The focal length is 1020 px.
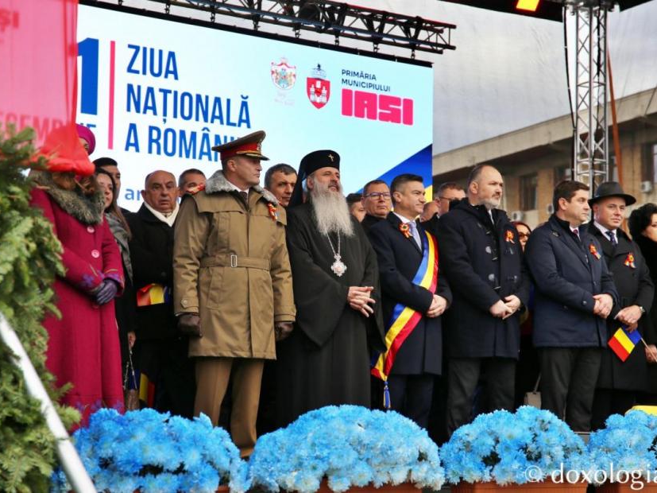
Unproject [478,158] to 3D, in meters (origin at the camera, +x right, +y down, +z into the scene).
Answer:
(2.01, -1.18, 13.60)

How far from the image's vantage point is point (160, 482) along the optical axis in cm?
341

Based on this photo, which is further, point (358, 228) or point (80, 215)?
point (358, 228)

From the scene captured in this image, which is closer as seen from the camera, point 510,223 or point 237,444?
point 237,444

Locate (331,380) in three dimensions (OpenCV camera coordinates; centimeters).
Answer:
(2, 75, 566)

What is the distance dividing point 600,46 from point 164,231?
620cm

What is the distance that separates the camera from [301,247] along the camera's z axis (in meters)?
5.84

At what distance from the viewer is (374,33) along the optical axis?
11810 millimetres

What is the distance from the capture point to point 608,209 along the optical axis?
23.4ft

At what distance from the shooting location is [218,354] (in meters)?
5.19

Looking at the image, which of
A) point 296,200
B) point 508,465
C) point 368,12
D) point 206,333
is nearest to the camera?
point 508,465

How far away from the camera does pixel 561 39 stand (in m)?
12.0

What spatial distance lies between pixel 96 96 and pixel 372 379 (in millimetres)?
5005

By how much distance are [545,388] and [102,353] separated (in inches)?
125

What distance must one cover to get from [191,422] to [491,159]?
1112 centimetres

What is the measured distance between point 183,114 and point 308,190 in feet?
15.1

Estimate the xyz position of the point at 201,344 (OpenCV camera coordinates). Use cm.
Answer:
(-65, 50, 521)

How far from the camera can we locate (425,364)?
6.09 m

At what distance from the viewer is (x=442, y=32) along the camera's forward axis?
482 inches

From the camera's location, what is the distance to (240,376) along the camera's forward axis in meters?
5.42

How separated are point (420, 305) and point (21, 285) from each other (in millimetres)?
3495

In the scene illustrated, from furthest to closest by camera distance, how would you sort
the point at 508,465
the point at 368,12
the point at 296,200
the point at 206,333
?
the point at 368,12 → the point at 296,200 → the point at 206,333 → the point at 508,465

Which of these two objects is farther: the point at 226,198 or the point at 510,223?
the point at 510,223
